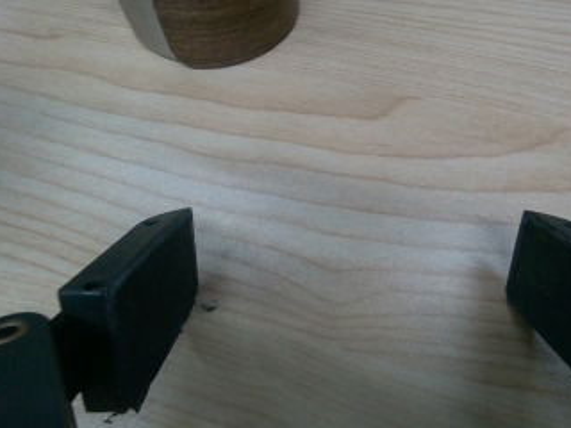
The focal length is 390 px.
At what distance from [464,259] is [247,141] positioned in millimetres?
74

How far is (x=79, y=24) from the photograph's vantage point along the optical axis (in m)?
0.16

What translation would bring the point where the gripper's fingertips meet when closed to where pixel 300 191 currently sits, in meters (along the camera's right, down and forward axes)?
(-0.012, -0.013, 0.004)

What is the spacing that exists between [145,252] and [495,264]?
0.283 feet

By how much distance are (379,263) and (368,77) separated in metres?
0.07

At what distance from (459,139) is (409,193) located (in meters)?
0.03

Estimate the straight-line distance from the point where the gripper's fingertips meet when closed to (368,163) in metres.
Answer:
0.03

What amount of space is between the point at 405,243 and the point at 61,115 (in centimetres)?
12.1

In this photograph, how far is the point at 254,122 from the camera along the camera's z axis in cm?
12.9

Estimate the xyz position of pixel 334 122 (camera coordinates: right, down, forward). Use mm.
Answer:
(16, -30, 126)

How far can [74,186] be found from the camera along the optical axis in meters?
0.12

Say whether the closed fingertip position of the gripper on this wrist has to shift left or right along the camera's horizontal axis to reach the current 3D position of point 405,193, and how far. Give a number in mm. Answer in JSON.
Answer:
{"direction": "right", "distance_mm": 18}

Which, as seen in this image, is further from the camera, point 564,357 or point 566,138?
point 566,138

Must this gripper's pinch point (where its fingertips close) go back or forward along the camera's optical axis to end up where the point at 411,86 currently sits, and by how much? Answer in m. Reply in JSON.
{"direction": "forward", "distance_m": 0.020}

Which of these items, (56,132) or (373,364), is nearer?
(373,364)

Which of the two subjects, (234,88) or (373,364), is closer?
(373,364)

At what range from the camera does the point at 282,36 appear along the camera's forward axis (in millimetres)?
145

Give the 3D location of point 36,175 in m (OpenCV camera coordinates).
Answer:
(-0.077, -0.012, 0.125)

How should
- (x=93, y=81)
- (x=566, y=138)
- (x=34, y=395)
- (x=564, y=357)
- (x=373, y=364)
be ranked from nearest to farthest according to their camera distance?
(x=34, y=395)
(x=564, y=357)
(x=373, y=364)
(x=566, y=138)
(x=93, y=81)

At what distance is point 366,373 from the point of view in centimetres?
9.0

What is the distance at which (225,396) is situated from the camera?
0.09 m

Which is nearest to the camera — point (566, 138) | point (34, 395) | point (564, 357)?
point (34, 395)

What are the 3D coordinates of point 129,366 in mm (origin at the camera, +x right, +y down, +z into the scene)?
(-25, 25, 65)

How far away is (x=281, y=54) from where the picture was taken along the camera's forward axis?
5.63 inches

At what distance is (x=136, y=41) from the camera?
151 millimetres

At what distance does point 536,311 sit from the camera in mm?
76

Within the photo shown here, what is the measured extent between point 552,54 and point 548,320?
0.11 m
